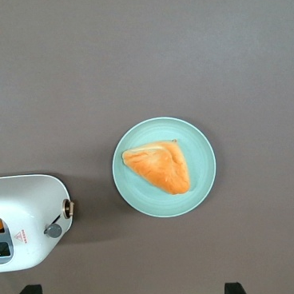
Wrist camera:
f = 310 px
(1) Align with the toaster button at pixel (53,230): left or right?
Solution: Left.
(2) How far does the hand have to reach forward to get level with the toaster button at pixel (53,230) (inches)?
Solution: 13.3 in.
